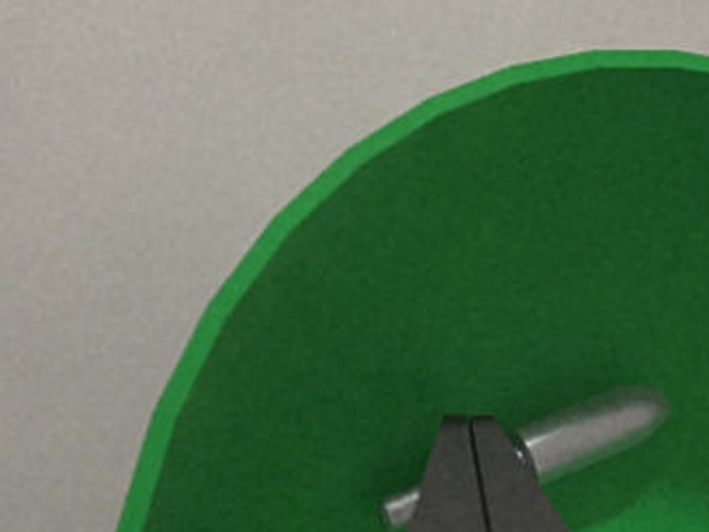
What depth does the camera see the plug at column 565, row 440 at? -> The camera sees the plug at column 565, row 440 at a depth of 0.167 metres.
From where this photo was taken, how far away is the spot at pixel column 690, row 9? -> The distance between the lens and the spot at pixel column 690, row 9 is 0.212 metres.
How far does the bowl at column 699, row 264 lie from the point of view of this shot? -> The depth of the bowl at column 699, row 264 is 0.176 metres.
Tell me how far into the scene the spot at pixel column 208, row 57 sits, measured from the camera. -> The depth at the spot at pixel column 208, row 57 is 0.186 metres.
At what distance from the camera does the spot at pixel column 184, row 46 appear? -> The distance from the camera to the spot at pixel column 184, row 46 comes out to 0.185 metres.
